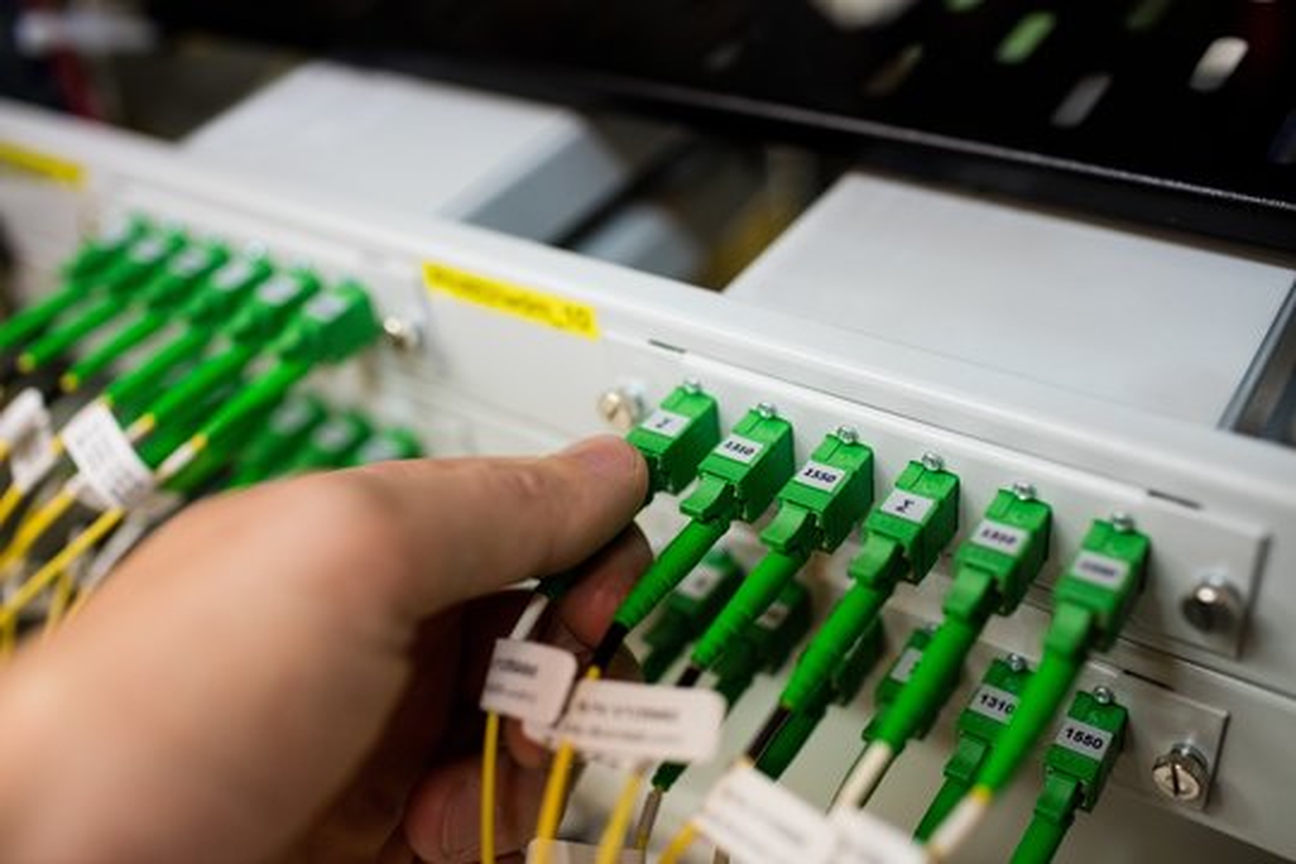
<question>The yellow label strip seen at column 512, row 301 is it farther from camera than the white label tag seen at column 639, row 723?</question>
<answer>Yes</answer>
<question>The surface at column 330, row 327 is it farther from camera than the green fiber optic connector seen at column 1074, row 637?</question>
<answer>Yes</answer>
<question>The surface at column 1124, row 250 is it farther from camera than the surface at column 445, row 488?</question>
<answer>Yes</answer>
<question>Depth reading at the surface at column 1160, row 296 (m)?</question>
<answer>Roughly 0.337 metres</answer>
<question>So how far is the surface at column 445, row 488 from the white label tag seen at column 639, row 723 (m)?</question>
<answer>Roughly 0.047 metres</answer>
<question>Distance, the green fiber optic connector seen at column 1074, row 637 to the yellow label strip seen at column 512, row 301 (m)?</question>
<answer>Roughly 0.128 metres</answer>
<question>How far off is the surface at column 1160, row 296 from the surface at column 1124, row 250 (m)?</question>
<answer>Roughly 0.017 metres</answer>
